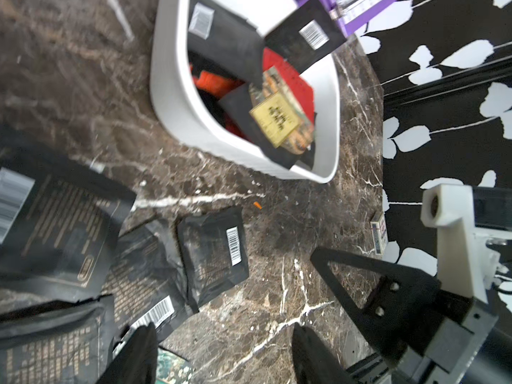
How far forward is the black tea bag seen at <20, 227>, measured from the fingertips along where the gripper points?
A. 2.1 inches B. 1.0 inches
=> A
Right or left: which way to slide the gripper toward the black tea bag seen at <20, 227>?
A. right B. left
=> B
